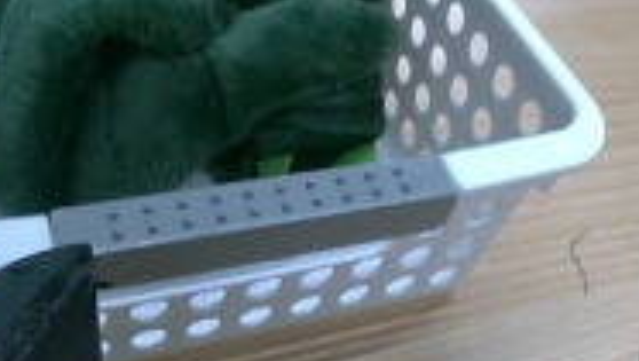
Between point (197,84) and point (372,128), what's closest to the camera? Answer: point (197,84)
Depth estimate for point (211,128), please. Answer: about 18.1 cm
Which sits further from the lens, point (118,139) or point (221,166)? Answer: point (221,166)
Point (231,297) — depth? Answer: about 18.1 cm
